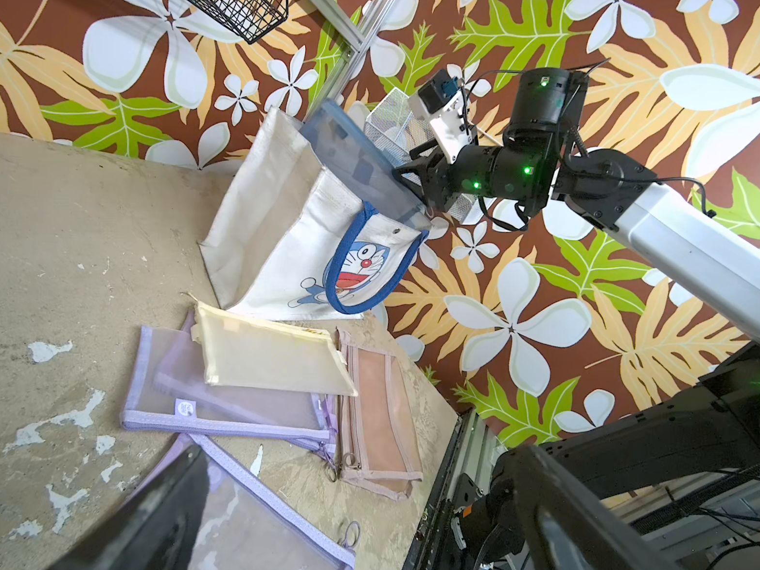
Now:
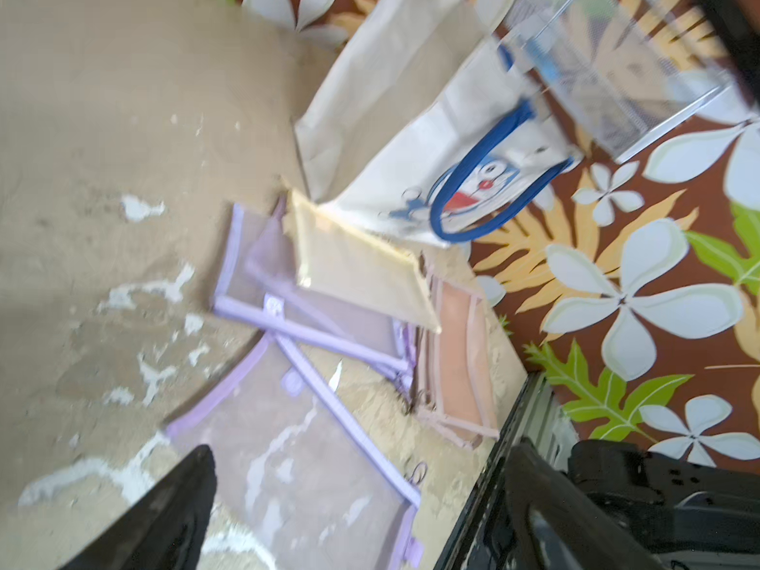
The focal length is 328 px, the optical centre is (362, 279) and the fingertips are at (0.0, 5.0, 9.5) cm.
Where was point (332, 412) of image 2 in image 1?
[255, 496]
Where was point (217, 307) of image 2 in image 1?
[127, 423]
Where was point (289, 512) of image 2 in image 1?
out of view
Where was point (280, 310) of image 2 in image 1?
[192, 411]
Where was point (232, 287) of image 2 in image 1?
[142, 401]
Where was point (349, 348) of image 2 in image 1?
[268, 431]
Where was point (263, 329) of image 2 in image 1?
[177, 432]
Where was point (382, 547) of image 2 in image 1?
out of view
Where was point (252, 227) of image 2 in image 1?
[161, 343]
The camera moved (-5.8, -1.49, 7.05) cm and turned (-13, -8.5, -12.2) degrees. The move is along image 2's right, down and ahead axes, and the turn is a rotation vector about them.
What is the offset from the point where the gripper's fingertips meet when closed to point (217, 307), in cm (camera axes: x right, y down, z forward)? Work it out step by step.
In image 1: (127, 423)
Lens distortion: small
With the camera's turn undone = (127, 423) rotated by (13, 8.5, 12.2) degrees = (189, 293)
Disparity in x = 189 - 217 = -28 px
Pixels from centre = 189 - 362 = -173 px
Depth = (focal length × move right - pixels from centre × move ahead) / disparity = (328 × (-5.8) - (-173) × 7.05) / (-28) = (-1902.4 - (-1219.65)) / (-28) = -682.75 / (-28) = 24.4 cm
Right of the camera ≈ -10.8 cm
Down from the camera ≈ 1.9 cm
Offset = (right, down, depth) - fingertips = (-10.8, 1.9, 24.4) - (0.0, 5.0, 9.5) = (-10.8, -3.1, 14.9) cm
Between the fingers? no
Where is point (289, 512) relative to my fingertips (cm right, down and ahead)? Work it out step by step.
In image 1: out of view, so can't triangulate
Depth ≈ 24.1 cm
Right of the camera ≈ -5.4 cm
Down from the camera ≈ 16.1 cm
Offset = (right, down, depth) - fingertips = (-5.4, 16.1, 24.1) - (0.0, 5.0, 9.5) = (-5.4, 11.1, 14.6) cm
Between the fingers? no
